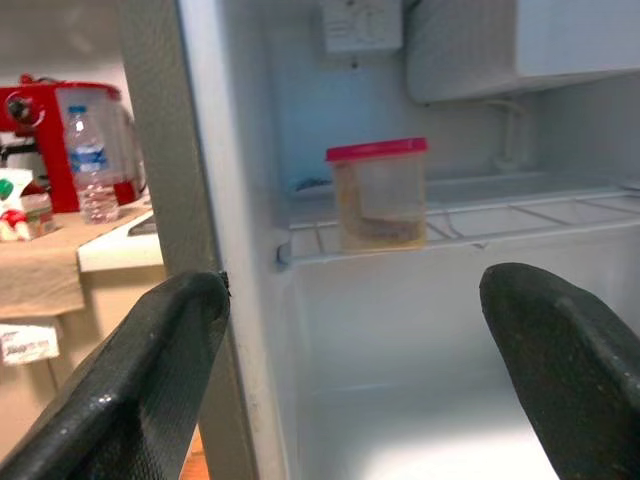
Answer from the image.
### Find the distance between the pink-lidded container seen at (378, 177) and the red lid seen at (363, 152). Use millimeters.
roughly 19 millimeters

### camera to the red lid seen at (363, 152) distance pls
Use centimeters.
roughly 24.9 centimeters

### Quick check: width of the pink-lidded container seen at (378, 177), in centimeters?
roughly 5.7 centimeters

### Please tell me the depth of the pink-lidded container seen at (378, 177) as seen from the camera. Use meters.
roughly 0.257 meters

